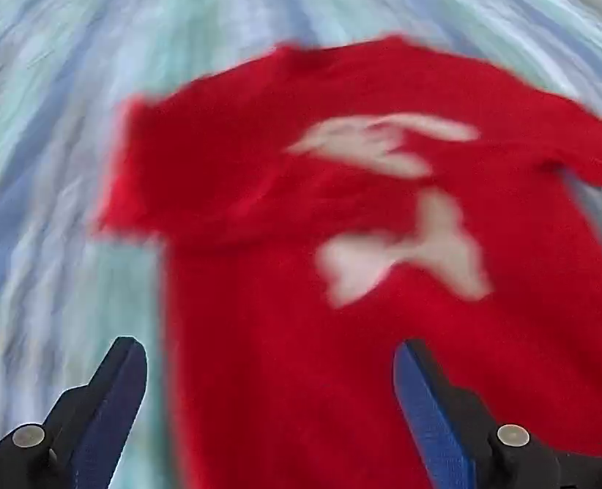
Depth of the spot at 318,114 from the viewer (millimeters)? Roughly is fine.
432
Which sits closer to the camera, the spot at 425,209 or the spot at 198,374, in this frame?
spot at 198,374
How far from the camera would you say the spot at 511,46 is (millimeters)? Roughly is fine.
533
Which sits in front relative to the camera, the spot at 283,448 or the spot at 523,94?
spot at 283,448
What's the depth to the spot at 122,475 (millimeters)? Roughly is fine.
233
